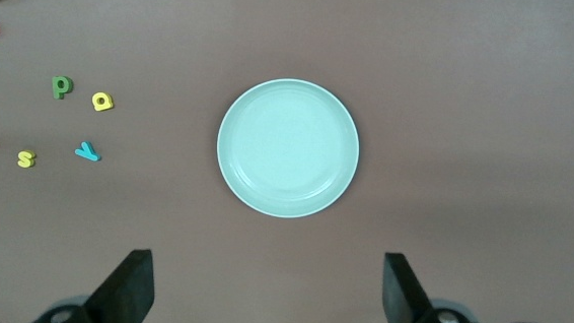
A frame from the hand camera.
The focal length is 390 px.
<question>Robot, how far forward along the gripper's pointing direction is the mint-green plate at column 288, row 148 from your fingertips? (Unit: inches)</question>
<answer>15.9 in.</answer>
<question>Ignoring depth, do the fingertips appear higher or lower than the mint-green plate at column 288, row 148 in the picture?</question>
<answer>Lower.</answer>
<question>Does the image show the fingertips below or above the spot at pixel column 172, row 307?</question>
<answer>Above.</answer>
